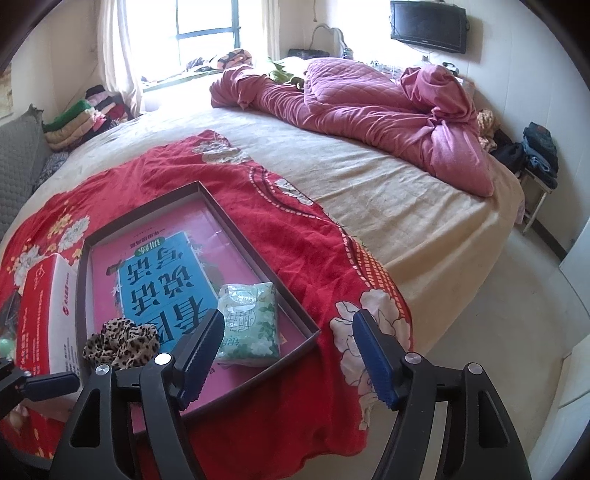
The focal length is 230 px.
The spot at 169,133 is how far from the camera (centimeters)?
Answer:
70.0 cm.
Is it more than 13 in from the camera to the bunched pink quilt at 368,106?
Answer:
Yes.
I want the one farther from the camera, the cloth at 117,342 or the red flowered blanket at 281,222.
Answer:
The red flowered blanket.
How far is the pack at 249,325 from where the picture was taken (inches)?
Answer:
6.7 in.
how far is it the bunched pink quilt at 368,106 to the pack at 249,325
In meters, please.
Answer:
0.628 m.
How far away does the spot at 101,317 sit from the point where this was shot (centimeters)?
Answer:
19.8 cm.
